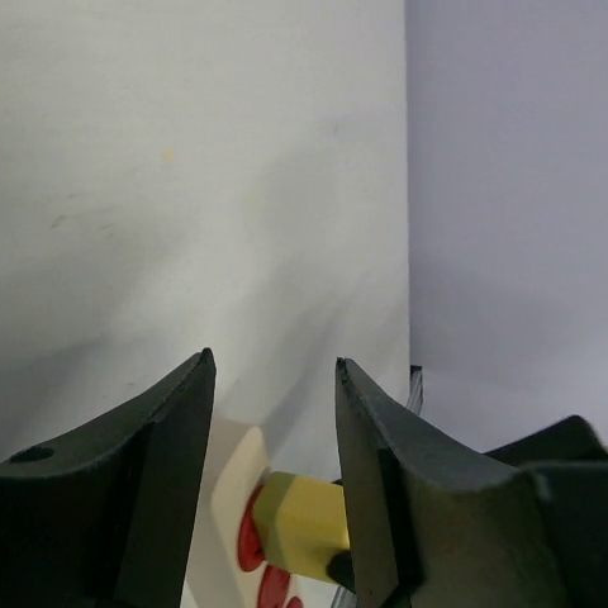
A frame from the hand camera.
Input: What's the fingertip-to-target distance if the target is the yellow plug at (302, 519)? No need to be exact. Reply in plain English.
Output: That's about 0.09 m.
Input: fingertips—the strip at (229, 473) distance? No need to be exact. Reply in plain English.
Output: My estimate: 0.08 m.
